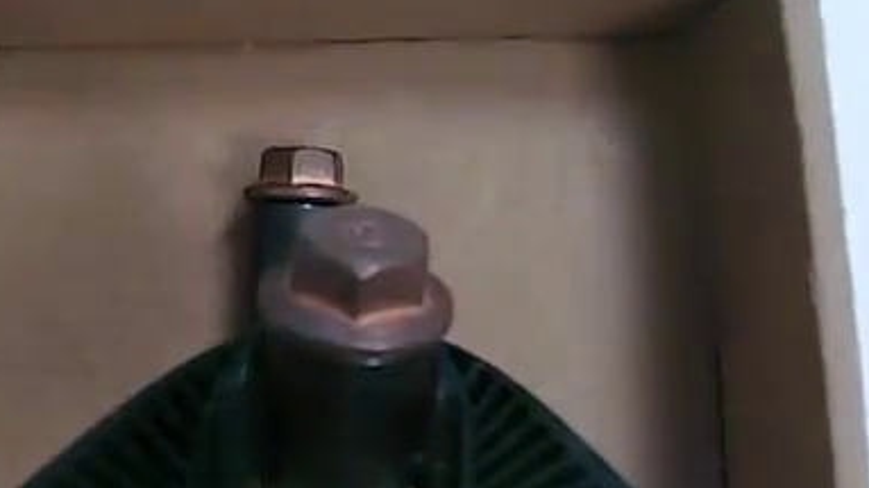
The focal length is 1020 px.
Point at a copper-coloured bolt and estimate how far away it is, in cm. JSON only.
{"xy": [307, 175], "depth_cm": 19.3}
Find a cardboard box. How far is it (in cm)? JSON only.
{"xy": [593, 110], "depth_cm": 21.0}
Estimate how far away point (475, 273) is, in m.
0.205
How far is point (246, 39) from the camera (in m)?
0.213
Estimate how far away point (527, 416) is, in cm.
11.2
